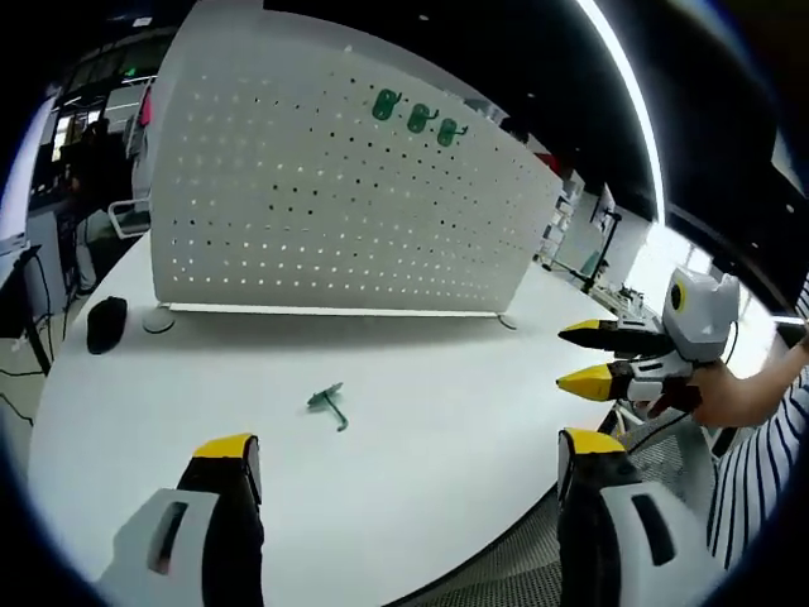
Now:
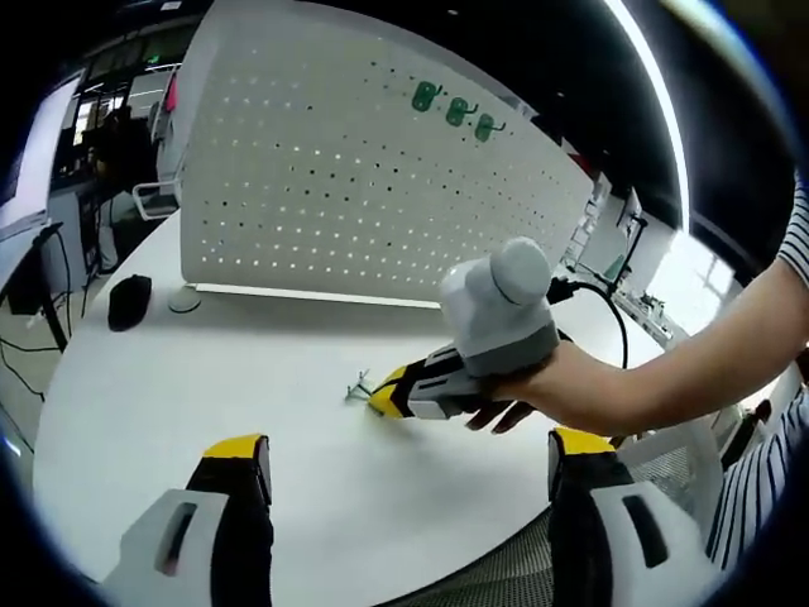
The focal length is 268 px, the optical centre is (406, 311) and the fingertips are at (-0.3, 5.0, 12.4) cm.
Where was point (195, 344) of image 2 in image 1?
[170, 364]
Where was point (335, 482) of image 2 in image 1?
[316, 489]
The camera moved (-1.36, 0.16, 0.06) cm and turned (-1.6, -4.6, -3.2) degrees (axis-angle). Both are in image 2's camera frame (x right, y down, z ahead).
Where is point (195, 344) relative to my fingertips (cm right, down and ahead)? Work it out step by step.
Match in image 1: (170, 364)
Lens distortion: too large to triangulate
Depth by eye ≈ 22.7 cm
Right of the camera ≈ -23.4 cm
Down from the camera ≈ 3.7 cm
From the fingertips = (right, down, depth) - fingertips = (-23.4, 3.7, 22.7) - (-0.3, 5.0, 12.4) = (-23.1, -1.3, 10.3) cm
Is that point where the fingertips would close? no
